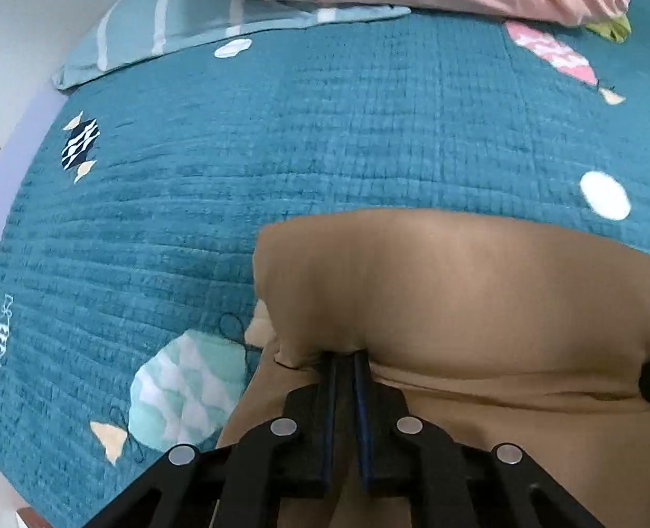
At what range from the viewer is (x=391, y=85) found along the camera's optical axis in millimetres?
213

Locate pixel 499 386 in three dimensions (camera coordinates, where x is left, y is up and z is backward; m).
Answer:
(-0.064, -0.044, -0.100)

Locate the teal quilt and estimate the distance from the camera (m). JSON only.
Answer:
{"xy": [340, 145], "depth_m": 0.200}

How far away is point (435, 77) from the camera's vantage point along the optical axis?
0.686ft

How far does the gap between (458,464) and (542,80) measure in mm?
282

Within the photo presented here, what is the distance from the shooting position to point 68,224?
0.779ft

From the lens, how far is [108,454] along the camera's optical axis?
0.157 metres

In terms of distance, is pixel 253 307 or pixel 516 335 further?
pixel 253 307

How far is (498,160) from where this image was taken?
17.4 centimetres

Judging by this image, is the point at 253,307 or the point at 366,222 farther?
the point at 253,307

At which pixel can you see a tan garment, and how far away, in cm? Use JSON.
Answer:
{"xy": [473, 304], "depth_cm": 9.3}

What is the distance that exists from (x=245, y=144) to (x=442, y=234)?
0.172m

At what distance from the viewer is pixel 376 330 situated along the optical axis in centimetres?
10.3

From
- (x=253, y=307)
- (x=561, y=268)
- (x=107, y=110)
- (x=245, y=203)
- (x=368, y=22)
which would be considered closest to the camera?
(x=561, y=268)

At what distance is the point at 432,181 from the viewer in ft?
0.582

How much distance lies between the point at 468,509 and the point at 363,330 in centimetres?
6.7

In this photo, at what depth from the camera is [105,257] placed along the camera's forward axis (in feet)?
0.696

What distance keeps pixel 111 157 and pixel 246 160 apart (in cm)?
16.4

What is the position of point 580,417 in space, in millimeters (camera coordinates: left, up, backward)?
(-107, -63, -93)
